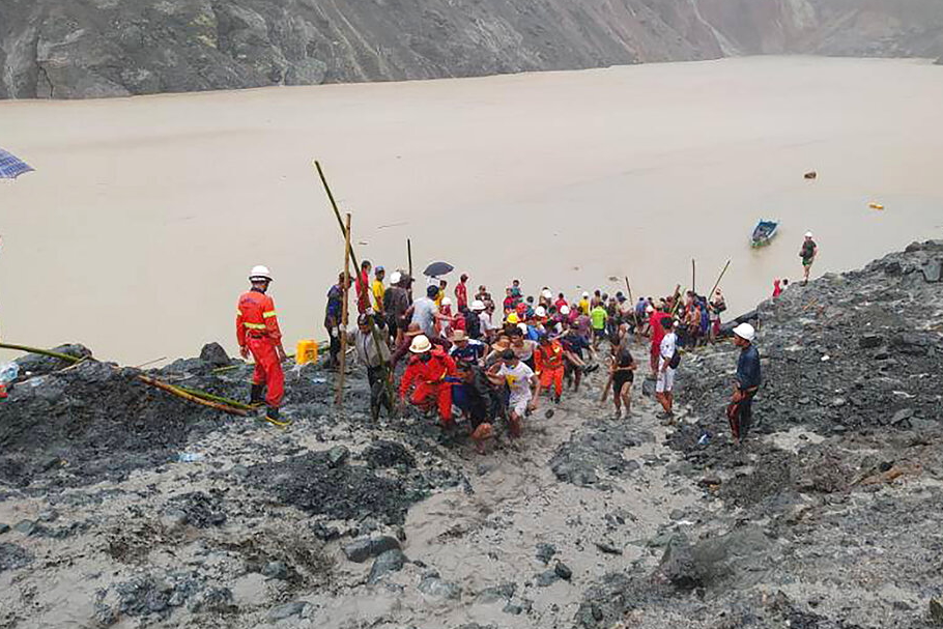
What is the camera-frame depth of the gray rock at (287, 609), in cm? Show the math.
Opposite edges: (266, 616), (308, 604)
True span across the line of sight ≈ 27.1 cm
Span in pixels = √((308 - 266)² + (616 - 604)²) = 44 px
Focal length ≈ 730 px
Depth = focal length × true span / span in pixels = 730 × 27.1 / 44 = 449.6 cm
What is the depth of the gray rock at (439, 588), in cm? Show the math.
Opposite edges: (419, 584), (459, 591)
True span across the line of sight ≈ 27.7 cm
Span in pixels = √((459 - 419)² + (591 - 584)²) = 41 px
Depth = focal length × true span / span in pixels = 730 × 27.7 / 41 = 493.2 cm
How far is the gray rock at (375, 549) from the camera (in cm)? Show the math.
Opposite edges: (345, 555), (396, 538)
True span across the line of sight ≈ 39.2 cm
Span in pixels = √((396 - 345)² + (555 - 538)²) = 54 px
Depth = focal length × true span / span in pixels = 730 × 39.2 / 54 = 529.9 cm
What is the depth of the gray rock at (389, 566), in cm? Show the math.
Opposite edges: (368, 578), (407, 558)
True span across the line of sight ≈ 30.8 cm
Span in pixels = √((407 - 368)² + (578 - 558)²) = 44 px
Depth = focal length × true span / span in pixels = 730 × 30.8 / 44 = 511.0 cm
